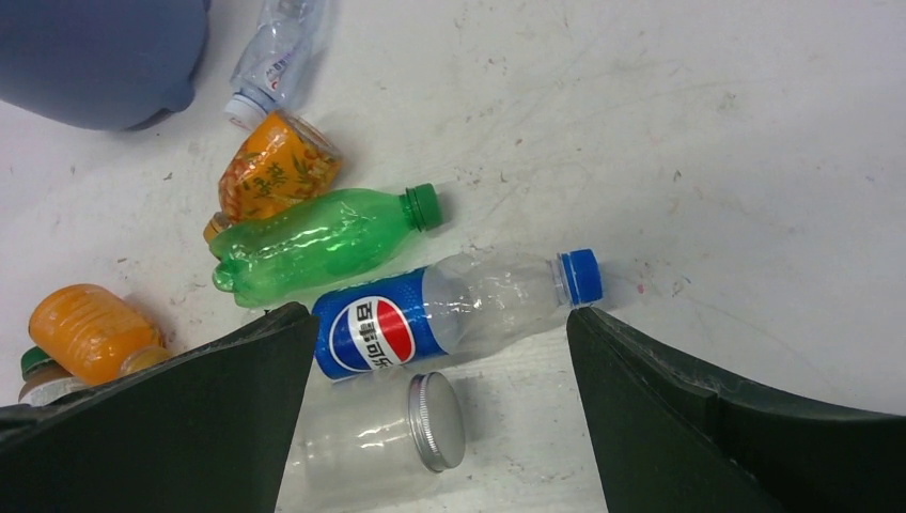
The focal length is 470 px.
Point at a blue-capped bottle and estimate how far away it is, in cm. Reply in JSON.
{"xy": [470, 304], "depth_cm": 26.1}
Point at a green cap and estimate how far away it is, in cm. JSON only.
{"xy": [423, 197], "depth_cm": 31.1}
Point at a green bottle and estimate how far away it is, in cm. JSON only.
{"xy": [338, 234], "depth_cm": 30.3}
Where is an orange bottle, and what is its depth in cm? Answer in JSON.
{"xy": [95, 336], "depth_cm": 35.2}
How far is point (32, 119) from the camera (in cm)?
56.4
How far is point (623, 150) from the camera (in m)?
0.301
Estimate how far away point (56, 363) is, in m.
0.385
